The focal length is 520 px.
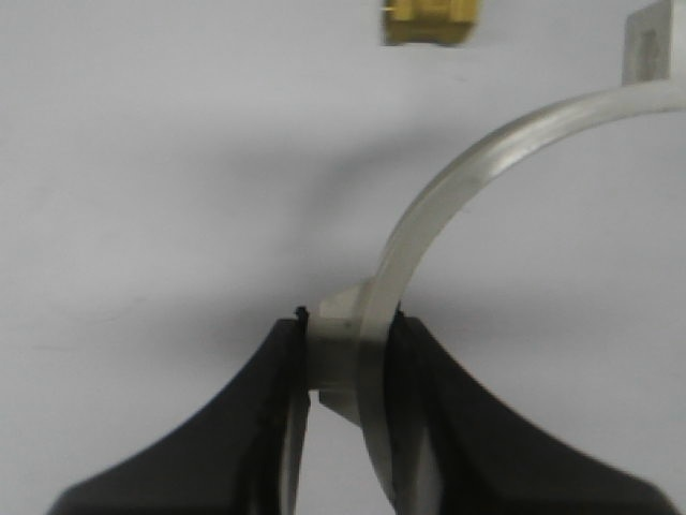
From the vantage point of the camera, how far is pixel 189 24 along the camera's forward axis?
217 millimetres

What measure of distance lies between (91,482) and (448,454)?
0.045 meters

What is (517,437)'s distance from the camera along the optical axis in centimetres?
7.4

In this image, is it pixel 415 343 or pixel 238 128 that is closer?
pixel 415 343

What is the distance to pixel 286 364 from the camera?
0.329ft

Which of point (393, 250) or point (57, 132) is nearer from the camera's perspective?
point (393, 250)

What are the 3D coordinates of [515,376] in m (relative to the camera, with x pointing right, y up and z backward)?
(0.079, -0.066, -0.245)

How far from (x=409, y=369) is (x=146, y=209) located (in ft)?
0.517

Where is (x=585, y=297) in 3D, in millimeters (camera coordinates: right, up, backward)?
(112, -30, -245)

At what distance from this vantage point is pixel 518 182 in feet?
0.778

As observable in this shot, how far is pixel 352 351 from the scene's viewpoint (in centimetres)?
12.5

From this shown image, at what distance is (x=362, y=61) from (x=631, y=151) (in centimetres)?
12.9

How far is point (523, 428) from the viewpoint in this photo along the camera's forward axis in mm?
77

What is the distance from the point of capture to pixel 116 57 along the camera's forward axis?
21.5 centimetres

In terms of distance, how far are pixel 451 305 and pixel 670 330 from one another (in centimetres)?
10.7

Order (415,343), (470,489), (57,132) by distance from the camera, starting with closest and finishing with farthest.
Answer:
(470,489), (415,343), (57,132)

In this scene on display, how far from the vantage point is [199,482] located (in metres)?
0.060

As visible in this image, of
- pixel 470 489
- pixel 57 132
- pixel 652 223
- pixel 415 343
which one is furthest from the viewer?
pixel 652 223

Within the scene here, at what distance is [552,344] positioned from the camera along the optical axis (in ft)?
0.805

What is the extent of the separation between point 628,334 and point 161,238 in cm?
21.7

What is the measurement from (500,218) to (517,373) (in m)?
0.073

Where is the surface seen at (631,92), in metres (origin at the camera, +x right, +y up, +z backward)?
(0.059, 0.029, -0.109)

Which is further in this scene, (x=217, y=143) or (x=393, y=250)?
(x=217, y=143)
